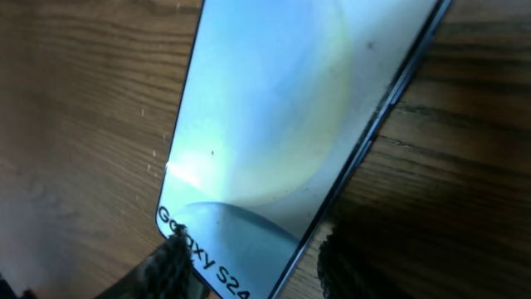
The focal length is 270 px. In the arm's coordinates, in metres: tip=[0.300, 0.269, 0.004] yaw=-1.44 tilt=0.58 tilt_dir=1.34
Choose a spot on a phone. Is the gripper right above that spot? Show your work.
Phone: pixel (304, 63)
Spot straight below the gripper: (273, 237)
Offset right in the picture: about 0.010 m
Offset up in the picture: about 0.062 m
Picture right, in the arm's axes = (cos(yaw), sin(yaw)) = (cos(-1.44), sin(-1.44)) = (0.130, -0.991)
Picture up, in the arm's axes = (-sin(yaw), cos(yaw)) = (0.991, 0.130)
Move = offset right * picture right + offset up * picture up = 0.010 * (0.130, -0.991) + 0.062 * (0.991, 0.130) = (0.063, -0.002) m
New position = tip + move = (0.300, 0.269) + (0.063, -0.002) = (0.363, 0.267) m
Length of the move = sqrt(0.063^2 + (-0.002)^2) = 0.063 m
Lined up (within 0.02 m)? 0.063 >= 0.02, so no
